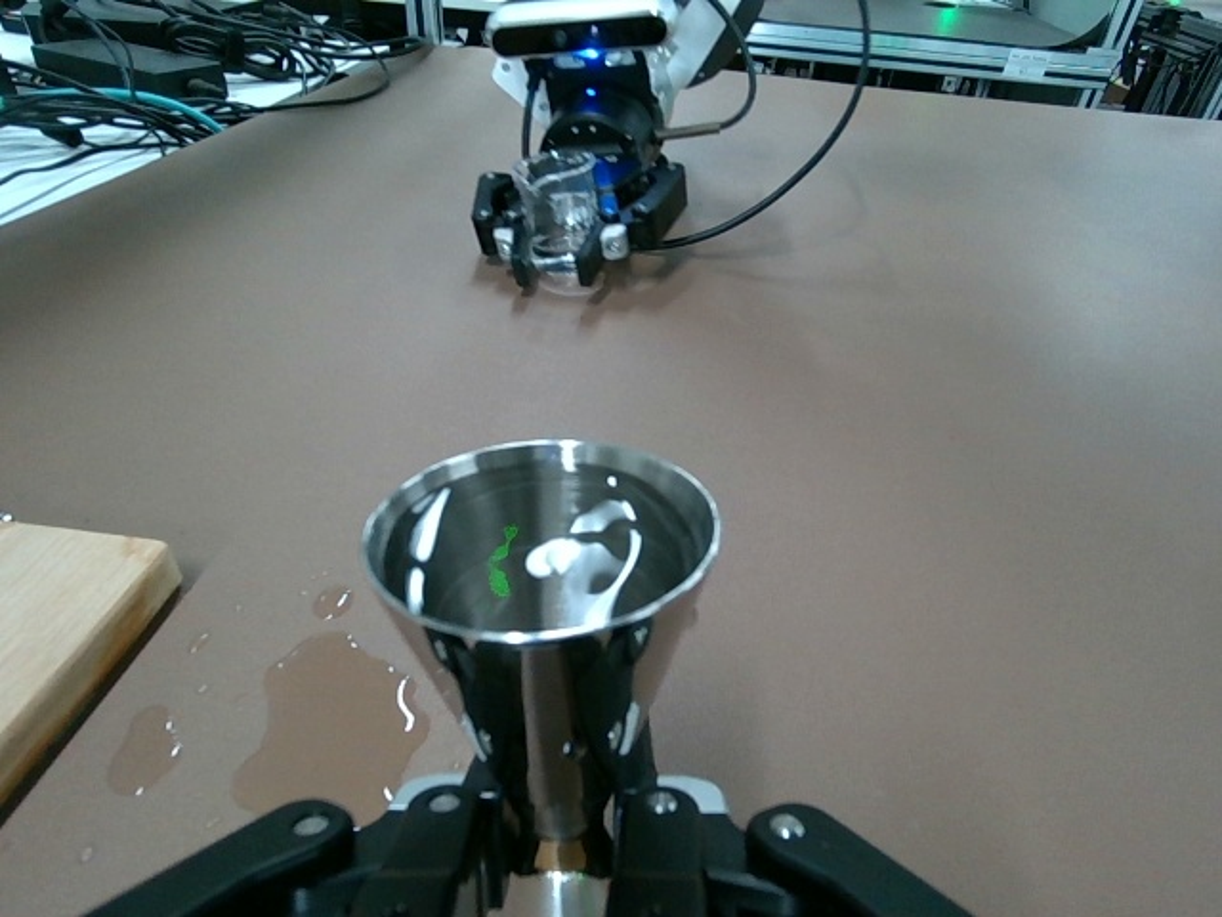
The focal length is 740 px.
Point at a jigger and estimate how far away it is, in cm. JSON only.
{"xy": [537, 568], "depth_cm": 11.9}
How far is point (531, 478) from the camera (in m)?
0.12
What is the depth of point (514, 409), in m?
0.35
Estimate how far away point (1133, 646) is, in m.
0.26
